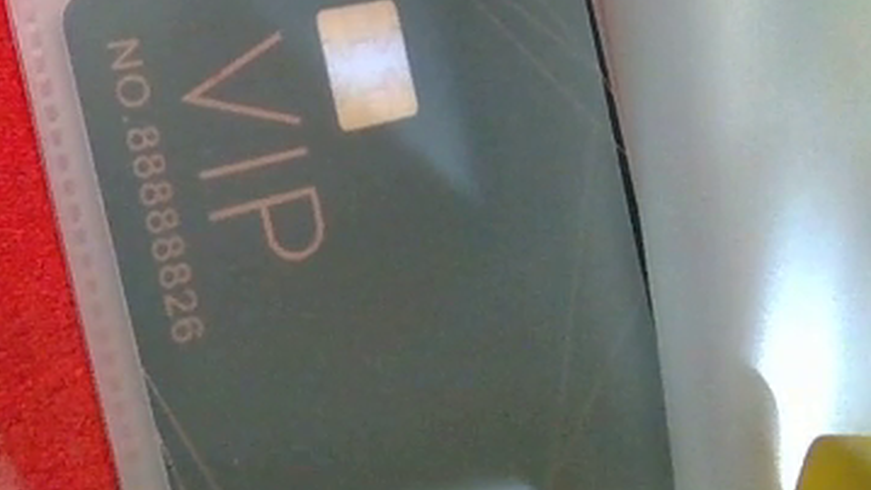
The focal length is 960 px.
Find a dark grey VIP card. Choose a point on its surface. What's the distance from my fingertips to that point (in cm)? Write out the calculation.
Where the fingertips would meet: pixel (315, 489), depth ≈ 9.4 cm
Dark grey VIP card: pixel (348, 357), depth ≈ 9.2 cm
Forward = object depth - fingertip depth = 9.2 - 9.4 = -0.2 cm
Right of the fingertips ≈ 0.3 cm
Down from the fingertips ≈ -1.3 cm
Straight-line distance = sqrt(forward^2 + right^2 + down^2) = sqrt((-0.2)^2 + 0.3^2 + (-1.3)^2) = 1.3 cm
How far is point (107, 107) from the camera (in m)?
0.088
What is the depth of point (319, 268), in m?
0.091
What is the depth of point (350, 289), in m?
0.092
